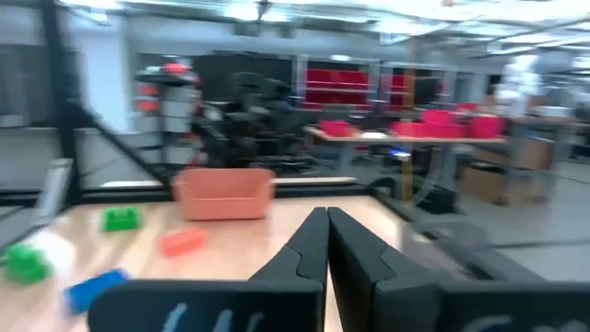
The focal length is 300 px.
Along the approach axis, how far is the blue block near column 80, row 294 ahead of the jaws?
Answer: 18.0 centimetres.
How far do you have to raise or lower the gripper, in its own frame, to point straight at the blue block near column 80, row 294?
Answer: 20.7 centimetres down.
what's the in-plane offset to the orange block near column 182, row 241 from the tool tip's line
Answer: 19.8 centimetres left, 22.8 centimetres down.
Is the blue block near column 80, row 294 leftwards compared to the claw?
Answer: Yes.
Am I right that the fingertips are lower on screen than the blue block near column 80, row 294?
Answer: No.
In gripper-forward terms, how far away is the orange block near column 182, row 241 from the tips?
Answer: 32.0 centimetres.
